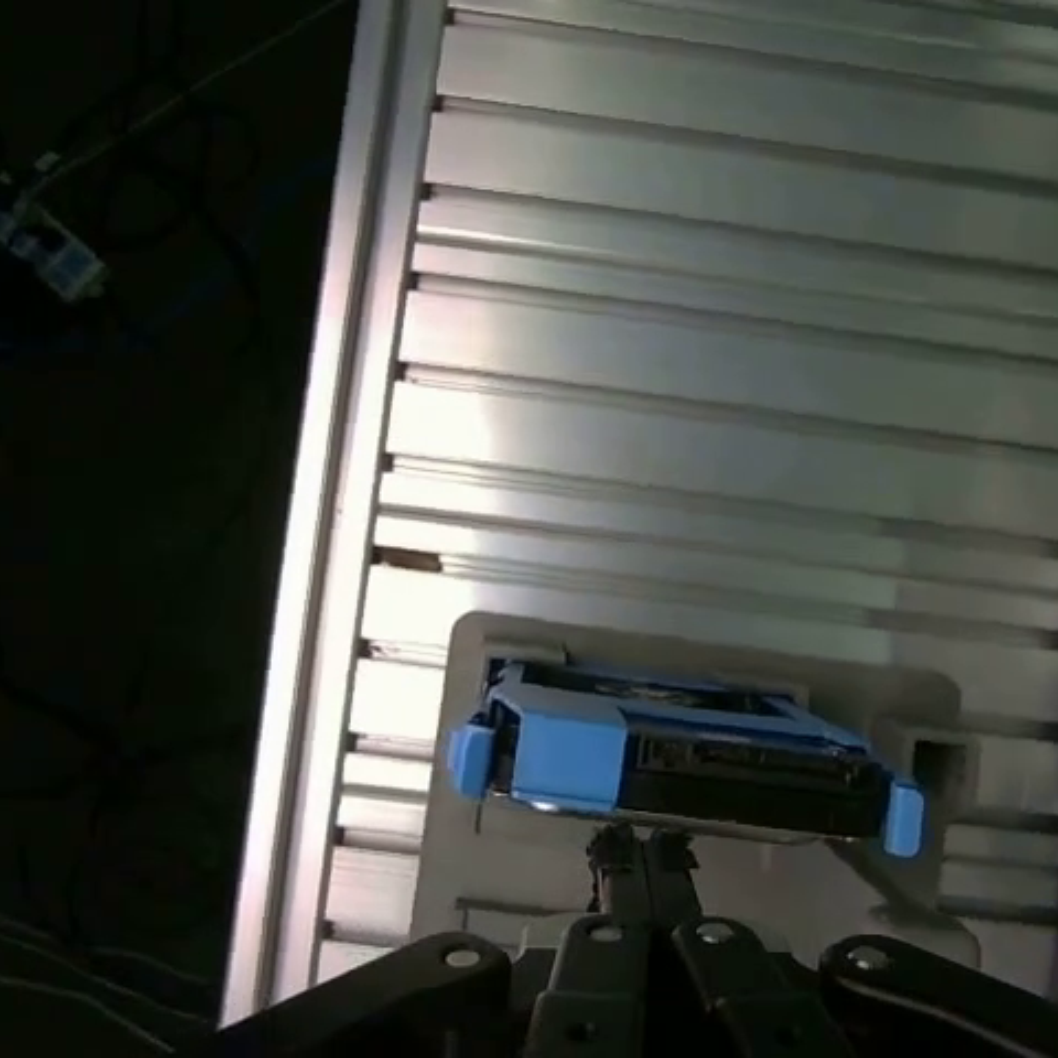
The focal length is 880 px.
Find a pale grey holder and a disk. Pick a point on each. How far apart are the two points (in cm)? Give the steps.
Pale grey holder: at (503, 649), depth ≈ 33.3 cm
Disk: at (679, 759), depth ≈ 21.7 cm
Offset across the image ≈ 5.5 cm
Depth offset = 33.3 - 21.7 = 11.6 cm
Total distance = sqrt(offset across the image^2 + depth offset^2) = sqrt(5.5^2 + 11.6^2) = 12.8 cm
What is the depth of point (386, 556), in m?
0.37
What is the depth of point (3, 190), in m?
1.15
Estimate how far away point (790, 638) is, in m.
0.37
